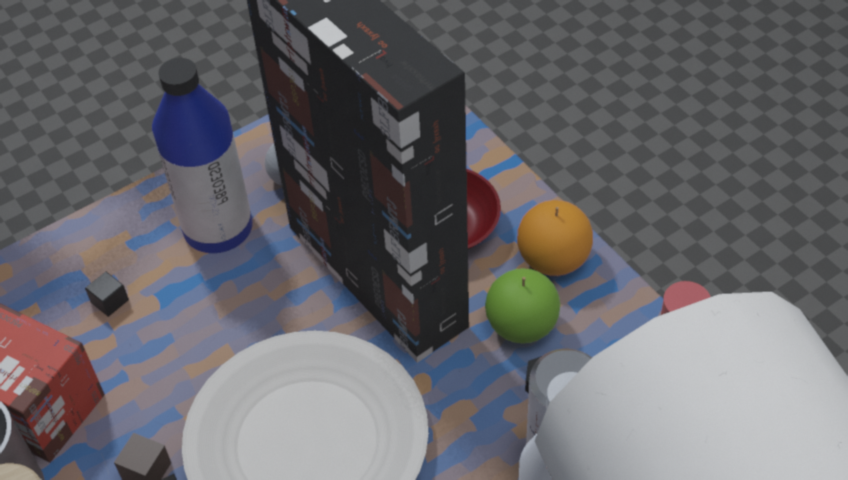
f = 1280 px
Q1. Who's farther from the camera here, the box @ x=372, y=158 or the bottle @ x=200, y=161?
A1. The bottle.

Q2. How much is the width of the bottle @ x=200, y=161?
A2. 63 mm.

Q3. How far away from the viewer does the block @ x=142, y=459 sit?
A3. 988 mm.

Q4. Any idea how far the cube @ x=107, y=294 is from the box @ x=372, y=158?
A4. 314 mm.

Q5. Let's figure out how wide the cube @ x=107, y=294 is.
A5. 29 mm.

